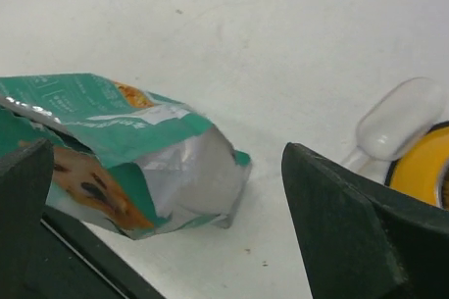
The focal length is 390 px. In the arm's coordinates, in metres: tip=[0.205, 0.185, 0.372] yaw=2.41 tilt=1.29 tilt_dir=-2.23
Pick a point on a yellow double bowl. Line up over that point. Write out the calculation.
Yellow double bowl: pixel (416, 175)
Going straight down, the gripper lands at: (245, 230)
Error right in the picture ≈ 0.197 m
Error up in the picture ≈ 0.051 m
Picture right, in the arm's axes = (cos(yaw), sin(yaw)) = (cos(2.41), sin(2.41)) = (-0.744, 0.668)
Picture up, in the arm's axes = (-sin(yaw), cos(yaw)) = (-0.668, -0.744)
Move = error right × picture right + error up × picture up = 0.197 × (-0.744, 0.668) + 0.051 × (-0.668, -0.744) = (-0.181, 0.094) m
Target = tip + move = (0.205, 0.185) + (-0.181, 0.094) = (0.024, 0.279) m
Distance to move = √((-0.181)² + 0.094²) = 0.204 m
Lined up already (within 0.02 m)? 0.204 ≥ 0.02, so no
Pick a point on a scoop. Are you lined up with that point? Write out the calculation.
Scoop: pixel (407, 112)
Going straight down, the gripper lands at: (245, 230)
Error right in the picture ≈ 0.214 m
Error up in the picture ≈ 0.137 m
Picture right, in the arm's axes = (cos(yaw), sin(yaw)) = (cos(2.41), sin(2.41)) = (-0.744, 0.668)
Picture up, in the arm's axes = (-sin(yaw), cos(yaw)) = (-0.668, -0.744)
Move = error right × picture right + error up × picture up = 0.214 × (-0.744, 0.668) + 0.137 × (-0.668, -0.744) = (-0.251, 0.041) m
Target = tip + move = (0.205, 0.185) + (-0.251, 0.041) = (-0.046, 0.226) m
Distance to move = √((-0.251)² + 0.041²) = 0.254 m
Lined up (within 0.02 m)? 0.254 ≥ 0.02, so no
